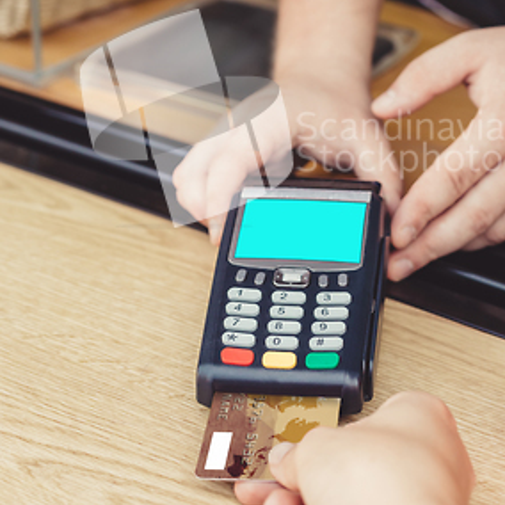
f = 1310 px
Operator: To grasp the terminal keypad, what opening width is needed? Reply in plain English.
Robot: About 0.054 m.
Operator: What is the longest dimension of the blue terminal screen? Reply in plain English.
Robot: Roughly 0.058 m.
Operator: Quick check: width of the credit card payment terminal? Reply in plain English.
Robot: Around 0.076 m, I'd say.
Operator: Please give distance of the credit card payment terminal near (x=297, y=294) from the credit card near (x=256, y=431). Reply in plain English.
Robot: Roughly 0.066 m.
